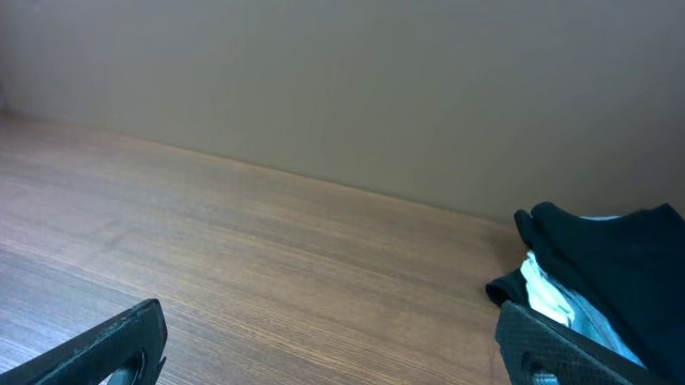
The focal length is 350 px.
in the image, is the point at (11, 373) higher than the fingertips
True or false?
False.
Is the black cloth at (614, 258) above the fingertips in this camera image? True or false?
True.
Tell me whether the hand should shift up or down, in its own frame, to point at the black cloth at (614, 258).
Down.
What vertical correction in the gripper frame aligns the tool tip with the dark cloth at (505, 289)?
199 mm down.
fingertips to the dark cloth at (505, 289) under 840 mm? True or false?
True.
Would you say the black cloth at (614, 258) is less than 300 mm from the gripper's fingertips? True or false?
False.
